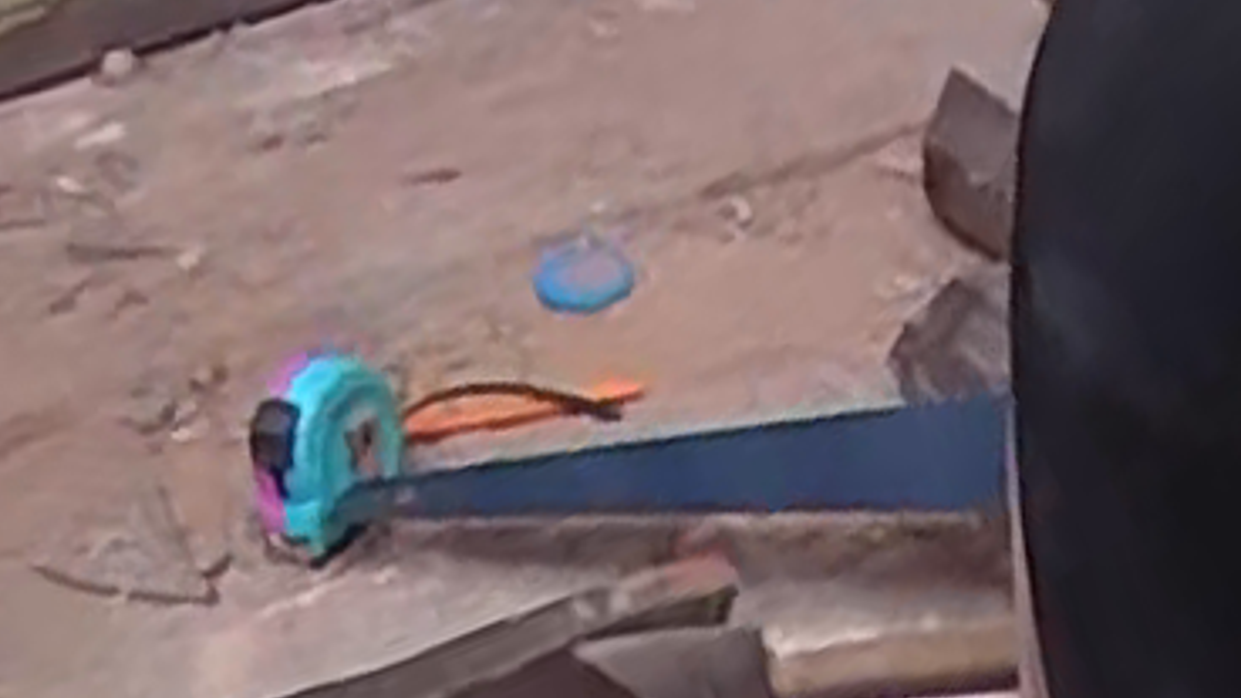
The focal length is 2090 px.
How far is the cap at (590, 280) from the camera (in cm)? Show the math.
Edges: (532, 275), (636, 275)
Real size ~ 5.6 cm
Size in the image = 636 - 532 = 104 px
Distance = focal length * real size / size in the image = 2090 * 5.6 / 104 = 112.5 cm
